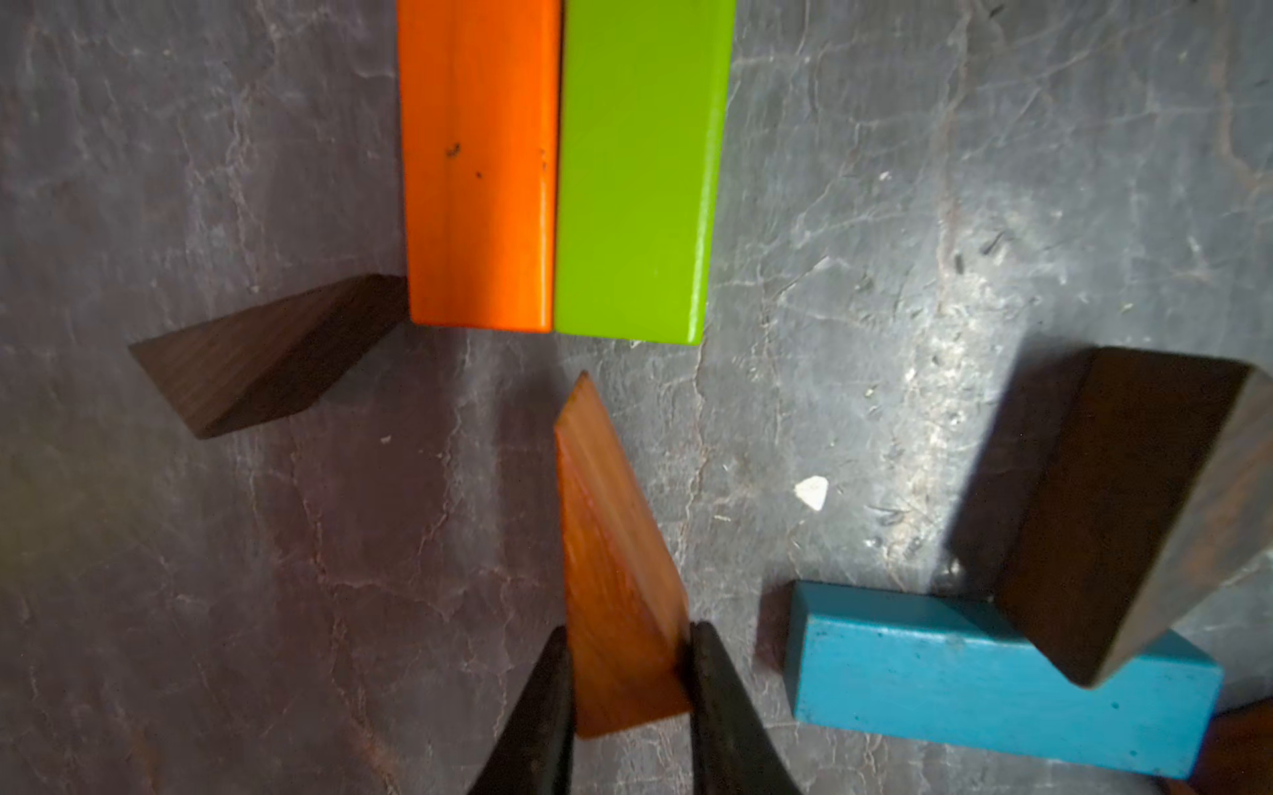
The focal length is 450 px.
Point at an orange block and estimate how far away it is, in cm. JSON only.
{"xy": [479, 51], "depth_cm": 8.1}
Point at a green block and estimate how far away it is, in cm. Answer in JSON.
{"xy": [647, 53], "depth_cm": 7.8}
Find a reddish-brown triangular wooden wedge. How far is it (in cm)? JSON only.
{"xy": [625, 591], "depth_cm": 7.8}
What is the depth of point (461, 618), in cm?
14.0
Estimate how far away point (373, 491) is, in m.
0.135
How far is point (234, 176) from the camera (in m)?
0.123
